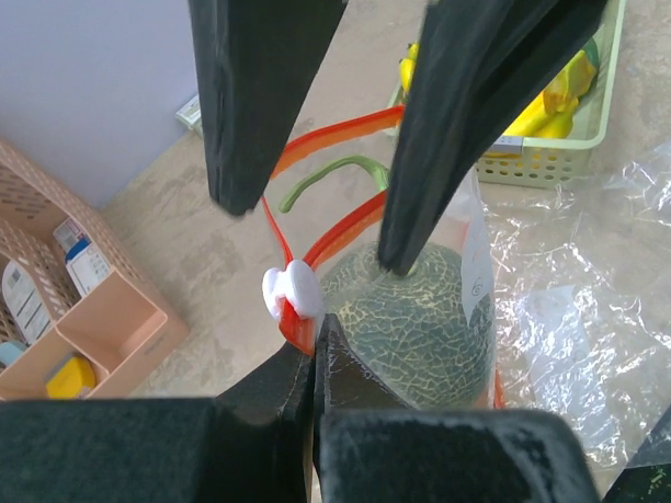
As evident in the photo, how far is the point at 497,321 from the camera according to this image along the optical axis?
0.391m

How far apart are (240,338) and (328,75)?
0.423 meters

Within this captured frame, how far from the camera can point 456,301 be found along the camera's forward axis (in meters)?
0.222

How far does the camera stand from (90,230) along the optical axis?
1.704 feet

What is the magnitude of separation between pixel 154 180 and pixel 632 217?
62.6cm

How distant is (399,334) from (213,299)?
0.339m

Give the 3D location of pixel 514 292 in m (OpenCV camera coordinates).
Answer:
(0.170, 0.039, 0.401)

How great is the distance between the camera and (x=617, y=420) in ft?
1.067

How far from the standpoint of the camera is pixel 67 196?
582 mm

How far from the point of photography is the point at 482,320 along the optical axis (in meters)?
0.226

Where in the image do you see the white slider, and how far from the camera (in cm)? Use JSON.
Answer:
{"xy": [291, 293], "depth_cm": 10.6}

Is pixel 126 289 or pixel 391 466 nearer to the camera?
pixel 391 466

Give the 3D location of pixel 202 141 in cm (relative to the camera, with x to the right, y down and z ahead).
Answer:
(-20.9, -17.2, 67.3)

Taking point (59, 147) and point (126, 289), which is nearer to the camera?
point (126, 289)

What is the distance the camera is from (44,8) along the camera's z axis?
0.515 m

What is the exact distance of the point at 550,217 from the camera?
1.393 feet

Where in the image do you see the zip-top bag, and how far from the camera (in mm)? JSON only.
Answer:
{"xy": [475, 262], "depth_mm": 215}

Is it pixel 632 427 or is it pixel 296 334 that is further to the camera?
pixel 632 427

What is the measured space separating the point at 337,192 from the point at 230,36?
0.456 metres
